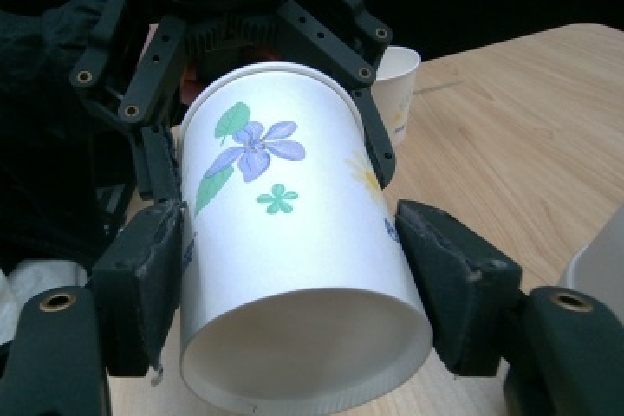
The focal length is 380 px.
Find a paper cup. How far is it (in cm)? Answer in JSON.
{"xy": [307, 331], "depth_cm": 7.2}
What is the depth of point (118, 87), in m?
0.145
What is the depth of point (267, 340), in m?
0.073
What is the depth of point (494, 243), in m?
0.268
